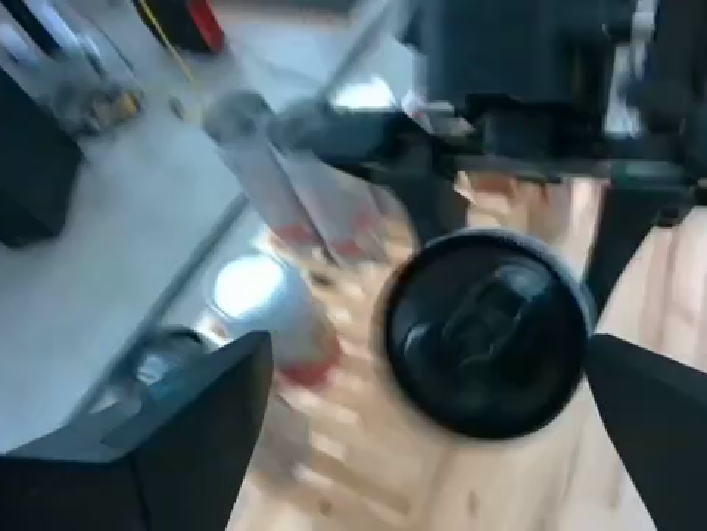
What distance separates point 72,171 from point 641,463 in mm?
2814

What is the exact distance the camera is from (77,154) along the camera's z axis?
253.6 cm

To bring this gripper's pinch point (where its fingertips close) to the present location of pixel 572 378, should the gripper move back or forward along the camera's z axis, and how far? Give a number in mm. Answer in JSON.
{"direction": "forward", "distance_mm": 21}

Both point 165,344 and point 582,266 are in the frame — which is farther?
point 582,266

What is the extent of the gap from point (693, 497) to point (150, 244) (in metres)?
2.205

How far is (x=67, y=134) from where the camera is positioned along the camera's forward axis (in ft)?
8.208

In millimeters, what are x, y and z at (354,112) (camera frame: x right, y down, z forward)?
(1, -68, 214)

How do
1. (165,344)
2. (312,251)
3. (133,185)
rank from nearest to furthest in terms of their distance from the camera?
(165,344), (312,251), (133,185)

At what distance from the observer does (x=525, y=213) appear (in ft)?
1.464

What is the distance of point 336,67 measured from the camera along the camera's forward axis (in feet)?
8.118

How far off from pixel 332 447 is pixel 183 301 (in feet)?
5.259

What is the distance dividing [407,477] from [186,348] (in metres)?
0.185

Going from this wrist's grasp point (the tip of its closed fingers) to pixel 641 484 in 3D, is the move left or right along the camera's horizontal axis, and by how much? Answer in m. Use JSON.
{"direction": "right", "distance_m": 0.035}

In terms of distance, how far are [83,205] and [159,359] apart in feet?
7.894

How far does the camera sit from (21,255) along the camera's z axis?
224.5cm

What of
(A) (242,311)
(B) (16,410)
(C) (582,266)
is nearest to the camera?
(A) (242,311)

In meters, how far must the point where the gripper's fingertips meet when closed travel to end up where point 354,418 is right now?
0.287

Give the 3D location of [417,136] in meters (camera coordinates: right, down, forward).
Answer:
(0.028, -0.056, 0.207)

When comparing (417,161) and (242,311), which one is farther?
(242,311)

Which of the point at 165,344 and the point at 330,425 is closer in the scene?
the point at 165,344

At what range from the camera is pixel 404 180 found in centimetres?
20.2

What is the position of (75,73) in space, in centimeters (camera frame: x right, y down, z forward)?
(-166.3, -115.6, 297.9)

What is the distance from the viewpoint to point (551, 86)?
0.457 ft

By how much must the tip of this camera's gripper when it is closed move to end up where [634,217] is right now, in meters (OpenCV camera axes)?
(0.080, -0.037, 0.052)

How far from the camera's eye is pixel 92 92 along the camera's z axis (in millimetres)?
2906

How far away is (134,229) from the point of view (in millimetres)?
2154

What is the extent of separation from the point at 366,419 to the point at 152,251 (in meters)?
1.881
